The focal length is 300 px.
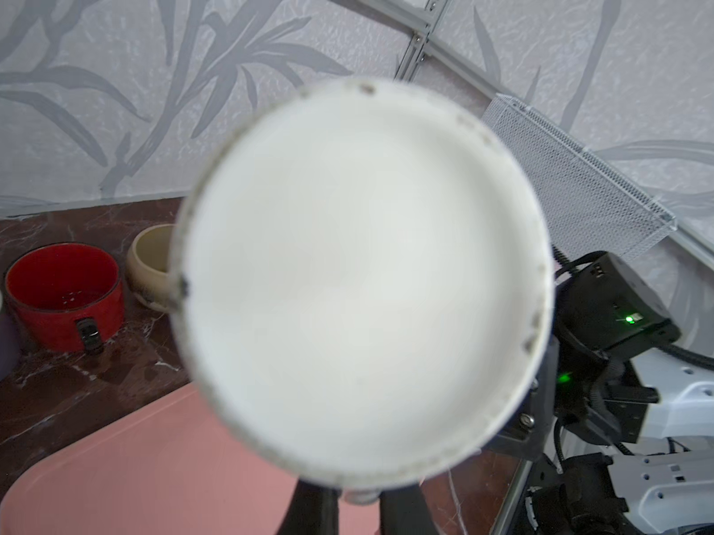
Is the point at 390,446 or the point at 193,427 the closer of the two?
the point at 390,446

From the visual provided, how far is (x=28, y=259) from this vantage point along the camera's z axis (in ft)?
1.065

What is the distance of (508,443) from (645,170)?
59.9cm

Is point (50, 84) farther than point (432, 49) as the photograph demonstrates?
No

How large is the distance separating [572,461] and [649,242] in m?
0.368

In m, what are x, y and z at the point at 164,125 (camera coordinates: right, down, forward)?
(-0.317, -0.220, 0.508)

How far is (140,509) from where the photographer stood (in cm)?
30.0

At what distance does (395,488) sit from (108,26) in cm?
56.1

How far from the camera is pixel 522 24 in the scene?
22.74 inches

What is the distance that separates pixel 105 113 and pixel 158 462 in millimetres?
447

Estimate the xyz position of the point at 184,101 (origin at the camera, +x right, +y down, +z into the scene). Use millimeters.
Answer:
(-281, -255, 502)

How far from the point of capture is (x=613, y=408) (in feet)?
0.799

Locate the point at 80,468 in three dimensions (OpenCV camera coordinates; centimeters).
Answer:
(-26.7, 18.3, 30.0)

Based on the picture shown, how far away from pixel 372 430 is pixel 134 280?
1.360 feet

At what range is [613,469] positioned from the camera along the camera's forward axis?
36.2 centimetres

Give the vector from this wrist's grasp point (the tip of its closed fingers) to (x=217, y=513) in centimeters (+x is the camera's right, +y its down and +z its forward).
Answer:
(-14.8, 19.1, 22.3)

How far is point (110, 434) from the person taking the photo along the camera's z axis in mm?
322

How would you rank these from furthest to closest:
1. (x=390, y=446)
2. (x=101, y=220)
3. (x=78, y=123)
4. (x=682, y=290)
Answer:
(x=682, y=290)
(x=101, y=220)
(x=78, y=123)
(x=390, y=446)

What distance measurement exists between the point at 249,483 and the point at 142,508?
99mm

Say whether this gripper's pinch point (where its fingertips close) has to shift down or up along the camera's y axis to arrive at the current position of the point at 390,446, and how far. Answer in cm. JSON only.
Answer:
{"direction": "up", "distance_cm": 1.8}

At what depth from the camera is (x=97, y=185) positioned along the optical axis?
50.3cm

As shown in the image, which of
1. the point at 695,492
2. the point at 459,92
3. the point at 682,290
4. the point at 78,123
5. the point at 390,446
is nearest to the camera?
the point at 390,446

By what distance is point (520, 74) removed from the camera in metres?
0.599

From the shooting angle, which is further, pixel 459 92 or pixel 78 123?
pixel 459 92

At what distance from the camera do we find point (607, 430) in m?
0.243

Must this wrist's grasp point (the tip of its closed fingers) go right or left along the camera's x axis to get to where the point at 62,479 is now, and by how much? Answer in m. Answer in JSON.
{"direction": "left", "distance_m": 0.279}

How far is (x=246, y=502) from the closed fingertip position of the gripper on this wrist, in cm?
33.0
